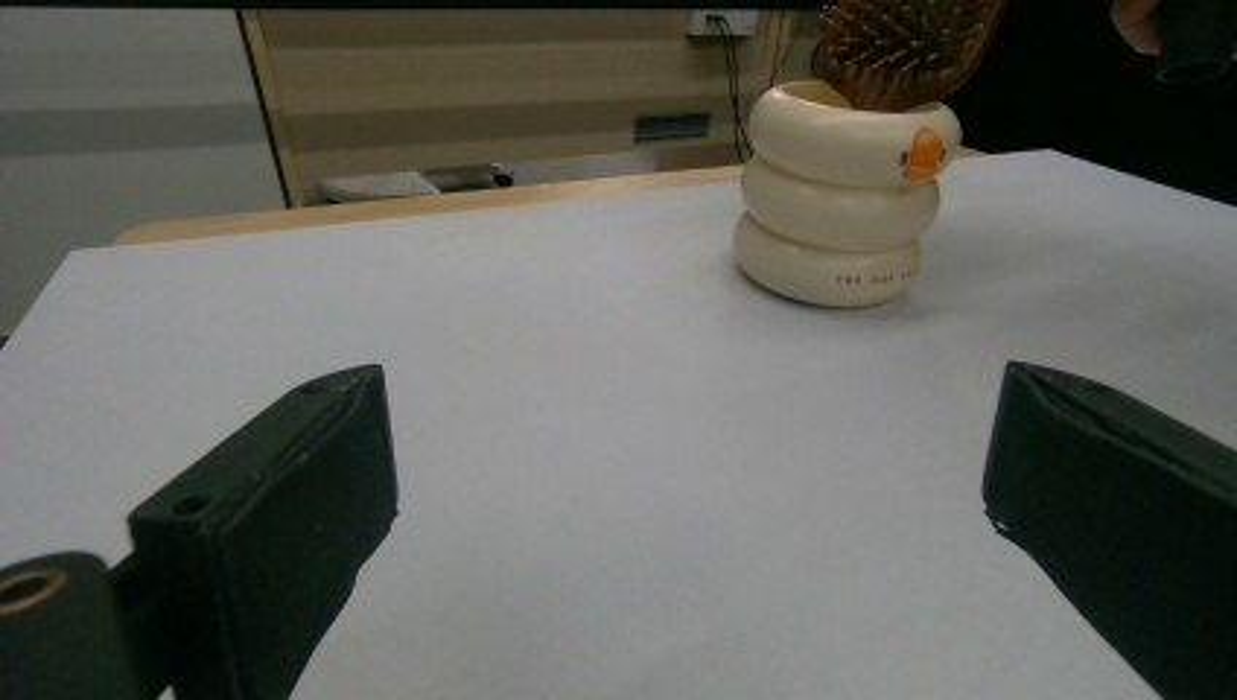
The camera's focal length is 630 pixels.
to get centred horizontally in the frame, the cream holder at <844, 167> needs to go left.
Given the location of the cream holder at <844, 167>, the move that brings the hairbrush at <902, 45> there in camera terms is 34 mm to the left, 64 mm down and 15 mm back.
